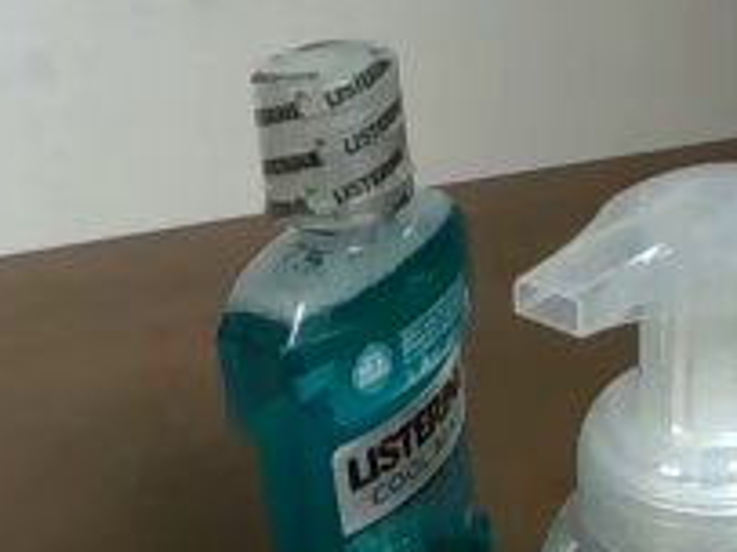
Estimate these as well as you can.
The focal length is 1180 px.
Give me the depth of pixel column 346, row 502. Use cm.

around 27.0 cm

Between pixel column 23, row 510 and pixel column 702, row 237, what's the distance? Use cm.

around 30.5 cm

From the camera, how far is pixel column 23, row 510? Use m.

around 0.414 m

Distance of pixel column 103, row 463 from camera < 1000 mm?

yes

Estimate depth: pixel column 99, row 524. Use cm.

around 40.3 cm

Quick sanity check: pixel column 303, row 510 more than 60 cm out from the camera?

no

